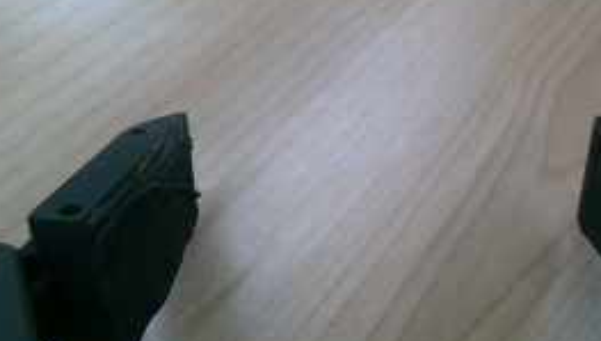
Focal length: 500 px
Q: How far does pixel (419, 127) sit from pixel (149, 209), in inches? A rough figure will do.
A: The 3D distance between pixel (149, 209) and pixel (419, 127) comes to 3 in.
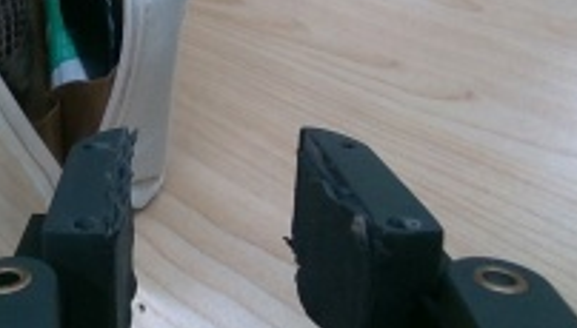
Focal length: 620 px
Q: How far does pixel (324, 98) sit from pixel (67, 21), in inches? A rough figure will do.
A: The 3D distance between pixel (67, 21) and pixel (324, 98) comes to 4 in.
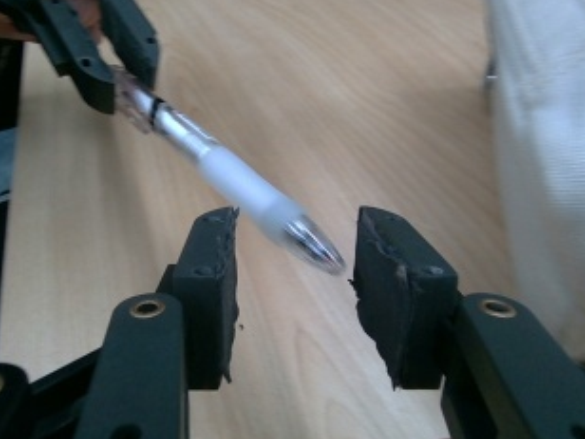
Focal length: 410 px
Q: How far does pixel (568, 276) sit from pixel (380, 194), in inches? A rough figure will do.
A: The 3D distance between pixel (380, 194) and pixel (568, 276) comes to 5 in.
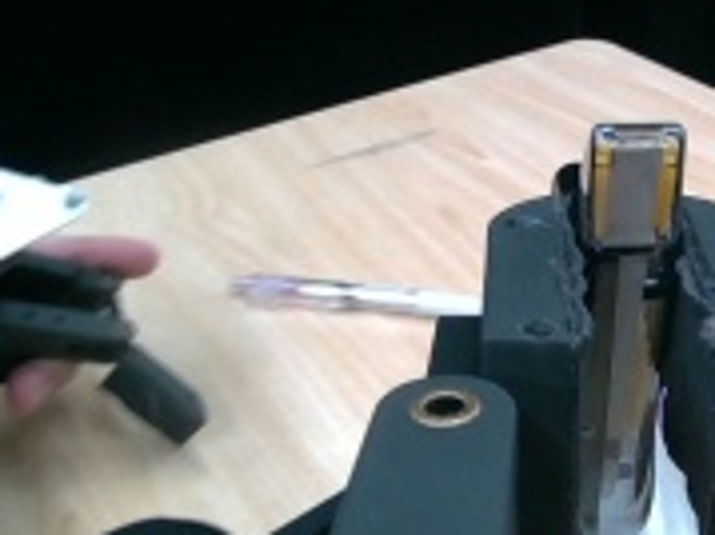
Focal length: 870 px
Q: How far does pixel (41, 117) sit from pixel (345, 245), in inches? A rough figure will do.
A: The 3D distance between pixel (345, 245) and pixel (41, 117) comes to 28 in.
